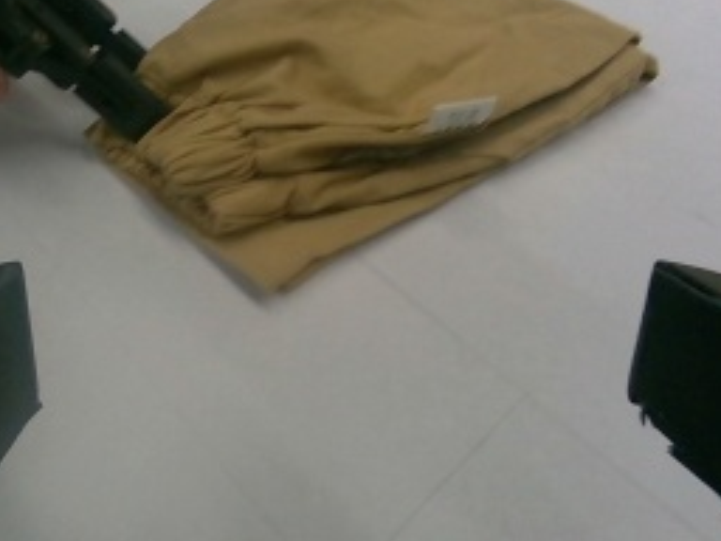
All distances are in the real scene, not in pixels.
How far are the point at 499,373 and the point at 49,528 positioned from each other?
0.161 meters

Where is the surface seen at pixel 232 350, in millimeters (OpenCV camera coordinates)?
(-48, 30, 225)

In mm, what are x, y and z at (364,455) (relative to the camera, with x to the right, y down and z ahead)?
(1, 61, 208)

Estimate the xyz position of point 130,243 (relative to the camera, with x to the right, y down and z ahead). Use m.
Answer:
(-0.097, -0.011, 0.248)

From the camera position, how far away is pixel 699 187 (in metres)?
0.274

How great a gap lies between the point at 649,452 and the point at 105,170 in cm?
24.0

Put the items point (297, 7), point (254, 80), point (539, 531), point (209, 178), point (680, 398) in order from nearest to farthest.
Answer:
point (680, 398) → point (539, 531) → point (209, 178) → point (254, 80) → point (297, 7)

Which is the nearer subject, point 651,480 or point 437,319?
point 651,480

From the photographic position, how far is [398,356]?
227 mm

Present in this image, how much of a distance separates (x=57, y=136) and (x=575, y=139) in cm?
24.2

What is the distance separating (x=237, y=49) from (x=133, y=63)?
48 mm

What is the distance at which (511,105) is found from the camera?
259mm

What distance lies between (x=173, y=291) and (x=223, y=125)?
0.227 ft

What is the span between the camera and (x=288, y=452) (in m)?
0.207

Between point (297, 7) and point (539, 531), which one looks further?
point (297, 7)

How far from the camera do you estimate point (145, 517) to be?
193 mm

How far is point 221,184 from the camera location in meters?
0.232

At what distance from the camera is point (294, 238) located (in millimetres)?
239

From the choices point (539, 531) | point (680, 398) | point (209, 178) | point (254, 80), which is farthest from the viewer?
point (254, 80)

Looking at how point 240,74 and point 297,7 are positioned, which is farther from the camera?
point 297,7

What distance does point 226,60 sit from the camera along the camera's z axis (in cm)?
25.4

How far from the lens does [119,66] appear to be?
240 mm
